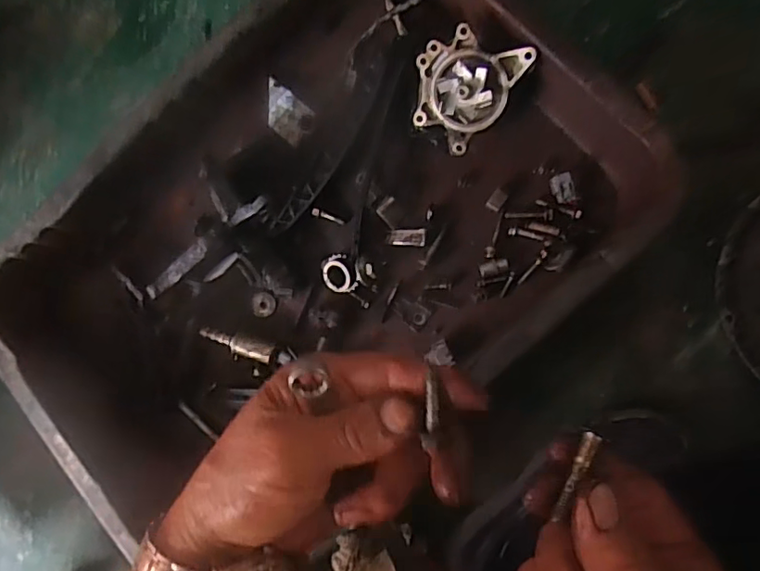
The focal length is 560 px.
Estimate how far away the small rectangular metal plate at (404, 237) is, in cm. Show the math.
Opposite edges: (387, 237), (426, 237)
Real span ~ 4.2 cm
Span in pixels = 426 - 387 = 39 px
Depth = focal length * real span / span in pixels = 560 * 4.2 / 39 = 60.3 cm
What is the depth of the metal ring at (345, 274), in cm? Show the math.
Opposite edges: (336, 256), (336, 292)
Real span ~ 4.1 cm
Span in pixels = 292 - 256 = 36 px
Depth = focal length * real span / span in pixels = 560 * 4.1 / 36 = 63.8 cm
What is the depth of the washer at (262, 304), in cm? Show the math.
Opposite edges: (264, 291), (264, 317)
Real span ~ 3.0 cm
Span in pixels = 317 - 291 = 26 px
Depth = focal length * real span / span in pixels = 560 * 3.0 / 26 = 64.6 cm
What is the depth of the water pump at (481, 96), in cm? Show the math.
Opposite edges: (527, 46), (456, 156)
Real span ~ 13.2 cm
Span in pixels = sqrt((527 - 456)**2 + (156 - 46)**2) = 131 px
Depth = focal length * real span / span in pixels = 560 * 13.2 / 131 = 56.4 cm
